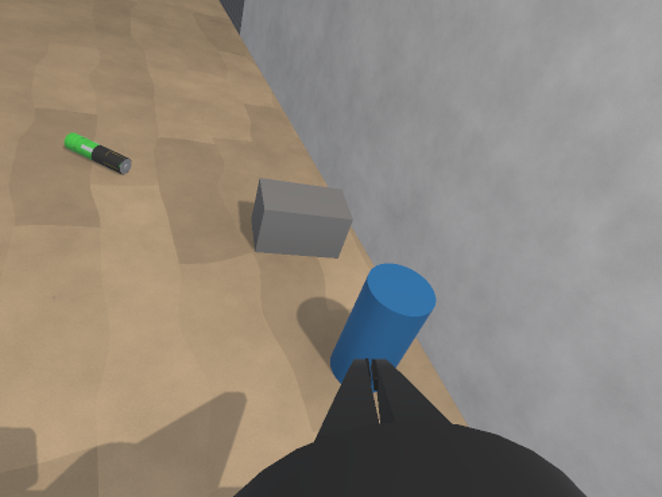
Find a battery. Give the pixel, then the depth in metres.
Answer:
(97, 152), 0.360 metres

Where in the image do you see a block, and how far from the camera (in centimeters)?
(299, 220), 32.8 centimeters

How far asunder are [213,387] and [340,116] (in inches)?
19.87

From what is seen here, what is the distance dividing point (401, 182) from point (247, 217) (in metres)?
0.224

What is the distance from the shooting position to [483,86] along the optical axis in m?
0.403

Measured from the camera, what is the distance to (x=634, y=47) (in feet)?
0.928

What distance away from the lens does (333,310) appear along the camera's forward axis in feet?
1.034

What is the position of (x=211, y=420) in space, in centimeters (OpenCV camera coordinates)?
(-6.2, 9.0, 23.0)

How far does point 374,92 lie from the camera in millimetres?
575

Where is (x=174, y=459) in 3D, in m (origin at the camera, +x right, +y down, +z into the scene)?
(-0.075, 0.101, 0.211)

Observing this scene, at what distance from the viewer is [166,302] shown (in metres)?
0.281

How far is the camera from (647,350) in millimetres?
274

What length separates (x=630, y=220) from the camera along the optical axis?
28.5cm

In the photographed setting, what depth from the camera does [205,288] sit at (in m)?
0.298

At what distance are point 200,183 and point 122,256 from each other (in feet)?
0.360

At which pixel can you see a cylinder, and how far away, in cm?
[383, 318], 22.7 cm

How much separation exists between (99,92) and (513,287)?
17.35 inches
